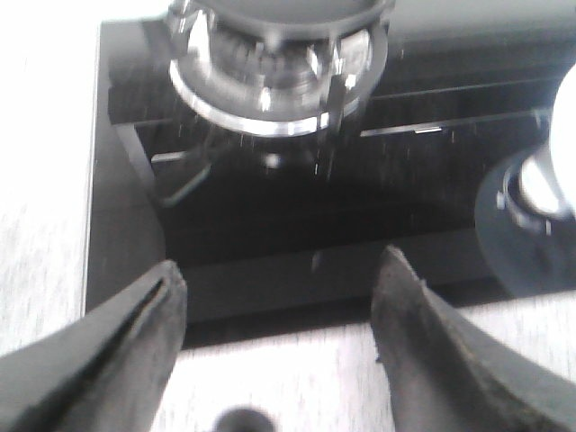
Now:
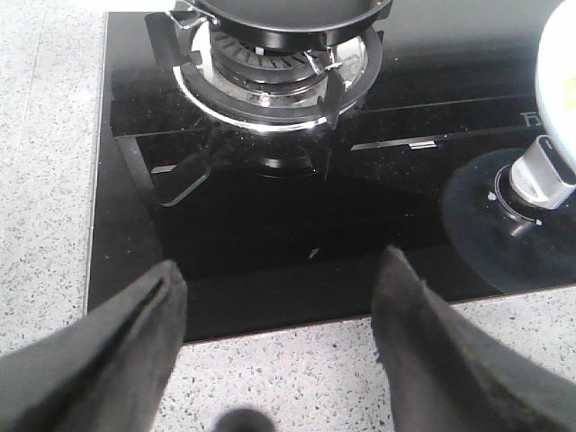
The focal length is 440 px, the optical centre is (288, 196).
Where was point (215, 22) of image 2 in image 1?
[213, 15]
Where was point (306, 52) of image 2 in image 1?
[309, 47]
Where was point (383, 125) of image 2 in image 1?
[388, 121]
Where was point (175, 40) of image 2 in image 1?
[171, 35]
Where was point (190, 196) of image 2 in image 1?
[189, 196]
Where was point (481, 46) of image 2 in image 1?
[488, 37]
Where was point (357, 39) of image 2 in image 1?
[362, 32]
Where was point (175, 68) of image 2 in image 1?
[173, 62]
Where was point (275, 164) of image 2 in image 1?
[276, 164]
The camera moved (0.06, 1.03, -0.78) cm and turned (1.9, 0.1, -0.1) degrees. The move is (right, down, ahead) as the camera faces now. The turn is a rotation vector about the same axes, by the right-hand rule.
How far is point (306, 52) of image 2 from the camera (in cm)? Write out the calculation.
Same point in image 1: (309, 47)
Lens distortion: small
With the camera's turn undone = (309, 47) rotated by (-1.9, -0.1, 0.1) degrees = (308, 63)
Shift in y = 63 - 52 = 11 px
Pixels from centre = 63 - 196 = -133 px
Depth = (focal length * move down - pixels from centre * move ahead) / shift = (440 * 1.03 - (-133) * (-0.78)) / 11 = (453.2 - 103.74) / 11 = 349.46 / 11 = 31.8 cm
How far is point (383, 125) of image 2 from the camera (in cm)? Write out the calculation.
Same point in image 1: (388, 121)
Lens distortion: small
With the camera's turn undone = (388, 121) rotated by (-1.9, -0.1, 0.1) degrees = (387, 136)
Shift in y = 136 - 125 = 11 px
Pixels from centre = 136 - 196 = -60 px
Depth = (focal length * move down - pixels from centre * move ahead) / shift = (440 * 1.03 - (-60) * (-0.78)) / 11 = (453.2 - 46.8) / 11 = 406.4 / 11 = 36.9 cm
